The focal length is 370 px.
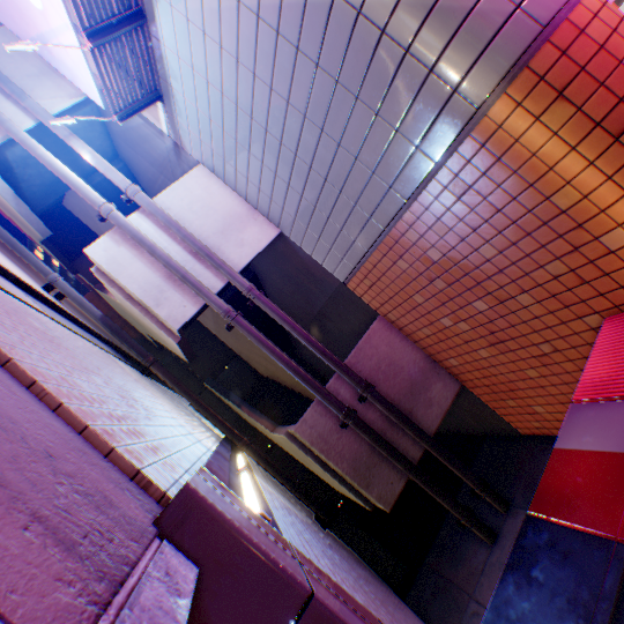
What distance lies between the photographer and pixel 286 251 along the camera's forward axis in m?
7.77

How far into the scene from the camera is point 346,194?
5.12m

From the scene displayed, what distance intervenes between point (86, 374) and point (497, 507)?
21.4 feet

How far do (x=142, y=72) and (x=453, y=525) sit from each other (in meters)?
9.53

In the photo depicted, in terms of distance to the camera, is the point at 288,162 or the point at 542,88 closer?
the point at 542,88

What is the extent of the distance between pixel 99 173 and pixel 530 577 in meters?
11.6

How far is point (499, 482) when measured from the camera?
266 inches

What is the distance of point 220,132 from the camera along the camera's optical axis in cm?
603

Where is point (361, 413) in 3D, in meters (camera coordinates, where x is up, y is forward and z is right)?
(-1.75, 6.55, 0.89)

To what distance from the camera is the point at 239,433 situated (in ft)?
24.9

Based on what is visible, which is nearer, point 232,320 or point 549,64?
point 549,64

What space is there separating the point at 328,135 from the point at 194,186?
3618 mm

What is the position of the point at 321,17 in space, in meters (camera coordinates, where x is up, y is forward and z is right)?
(2.83, 3.40, 0.10)

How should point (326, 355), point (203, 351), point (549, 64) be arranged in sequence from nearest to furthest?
point (549, 64) → point (326, 355) → point (203, 351)

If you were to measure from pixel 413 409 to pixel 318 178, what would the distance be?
4367 mm

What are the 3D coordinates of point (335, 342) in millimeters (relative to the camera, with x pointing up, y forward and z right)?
(-791, 9999, 672)

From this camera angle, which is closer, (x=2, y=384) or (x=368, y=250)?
(x=2, y=384)

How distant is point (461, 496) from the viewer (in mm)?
7423

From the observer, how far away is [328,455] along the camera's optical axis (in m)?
6.26

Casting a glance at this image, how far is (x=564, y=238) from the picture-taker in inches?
136

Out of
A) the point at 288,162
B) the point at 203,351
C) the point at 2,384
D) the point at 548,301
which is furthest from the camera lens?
the point at 203,351

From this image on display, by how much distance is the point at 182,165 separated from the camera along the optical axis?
795 centimetres

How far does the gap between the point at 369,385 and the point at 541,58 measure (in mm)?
4870
